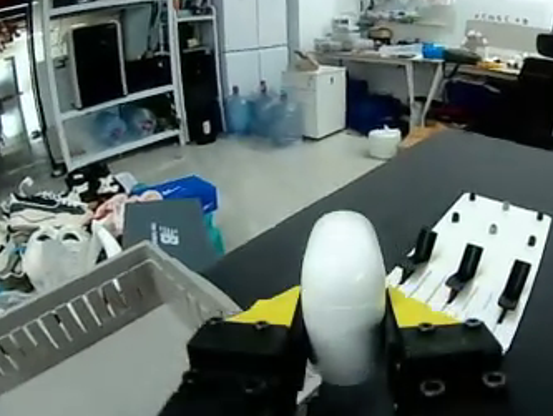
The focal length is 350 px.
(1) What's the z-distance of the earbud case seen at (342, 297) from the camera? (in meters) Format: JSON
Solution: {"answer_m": 0.085}
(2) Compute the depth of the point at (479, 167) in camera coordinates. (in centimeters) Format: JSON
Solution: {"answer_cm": 63.0}
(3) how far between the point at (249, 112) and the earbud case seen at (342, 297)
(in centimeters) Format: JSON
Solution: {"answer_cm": 325.0}
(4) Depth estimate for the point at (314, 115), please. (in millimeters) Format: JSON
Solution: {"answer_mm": 2907}
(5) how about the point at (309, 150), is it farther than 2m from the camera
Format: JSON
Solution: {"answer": true}
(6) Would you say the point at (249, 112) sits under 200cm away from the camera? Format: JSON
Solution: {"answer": false}
